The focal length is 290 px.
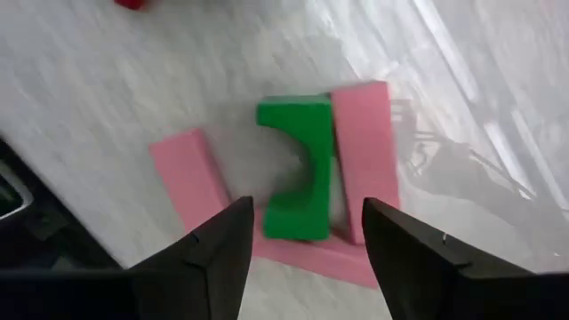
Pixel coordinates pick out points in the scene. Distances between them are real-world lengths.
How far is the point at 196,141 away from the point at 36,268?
0.134 metres

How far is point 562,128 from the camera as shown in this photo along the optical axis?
0.440ft

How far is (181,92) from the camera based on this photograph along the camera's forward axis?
0.144 m

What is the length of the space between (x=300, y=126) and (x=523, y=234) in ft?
0.442

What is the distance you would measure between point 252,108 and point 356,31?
0.059 metres

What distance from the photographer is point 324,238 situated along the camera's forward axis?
12.9 cm

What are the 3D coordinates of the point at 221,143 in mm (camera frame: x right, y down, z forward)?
(-32, -9, 150)

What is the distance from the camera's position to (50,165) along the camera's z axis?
0.535ft

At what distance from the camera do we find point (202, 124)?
5.83 inches

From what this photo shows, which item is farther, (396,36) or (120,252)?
(120,252)

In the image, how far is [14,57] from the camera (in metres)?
0.147

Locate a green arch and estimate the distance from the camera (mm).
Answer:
[320,166], 121 mm

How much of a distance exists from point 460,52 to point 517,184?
0.240 ft

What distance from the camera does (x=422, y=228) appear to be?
0.255 ft

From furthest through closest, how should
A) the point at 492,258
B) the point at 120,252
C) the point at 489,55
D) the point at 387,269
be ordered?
1. the point at 120,252
2. the point at 489,55
3. the point at 387,269
4. the point at 492,258

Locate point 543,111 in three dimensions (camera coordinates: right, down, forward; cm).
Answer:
(12.1, -2.3, 13.3)

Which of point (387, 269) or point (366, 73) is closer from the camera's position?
point (387, 269)

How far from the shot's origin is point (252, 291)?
0.176 metres

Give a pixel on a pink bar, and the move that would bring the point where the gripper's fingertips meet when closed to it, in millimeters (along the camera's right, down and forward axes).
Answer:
(364, 155), offset (26, -21, 20)
